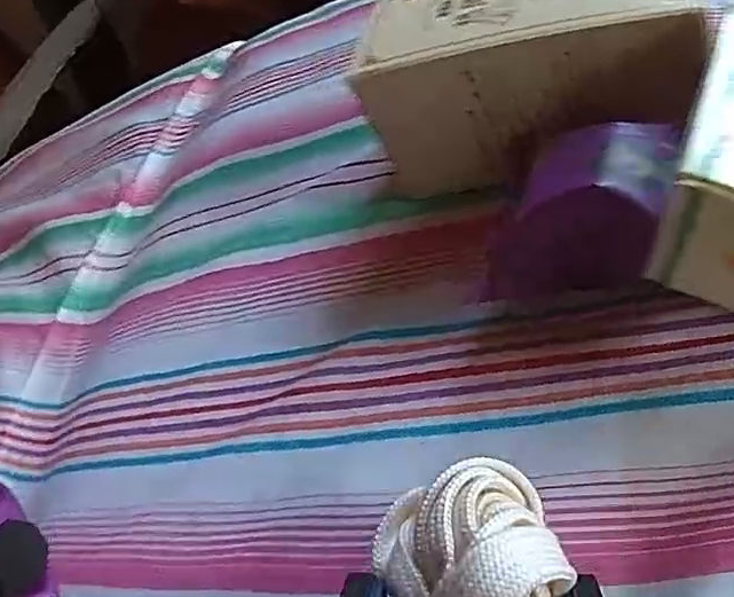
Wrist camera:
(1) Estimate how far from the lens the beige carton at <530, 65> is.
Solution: 17.0 centimeters or so.
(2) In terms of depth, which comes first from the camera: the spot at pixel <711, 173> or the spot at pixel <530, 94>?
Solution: The spot at pixel <711, 173> is closest.
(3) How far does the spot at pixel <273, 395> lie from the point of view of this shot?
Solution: I'd estimate 19.2 centimeters.
